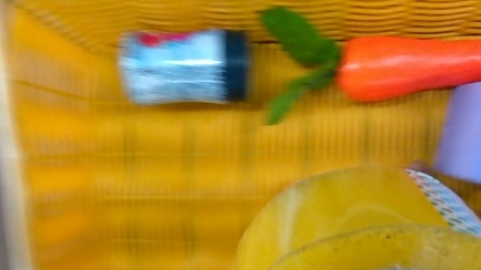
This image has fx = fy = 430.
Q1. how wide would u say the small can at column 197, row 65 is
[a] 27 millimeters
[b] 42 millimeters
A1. b

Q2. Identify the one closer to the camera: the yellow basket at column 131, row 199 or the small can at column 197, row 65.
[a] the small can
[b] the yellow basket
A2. a

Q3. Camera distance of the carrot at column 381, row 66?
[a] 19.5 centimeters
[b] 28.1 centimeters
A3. b

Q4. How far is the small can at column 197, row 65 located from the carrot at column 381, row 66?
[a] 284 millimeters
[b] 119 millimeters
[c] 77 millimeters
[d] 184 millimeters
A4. b

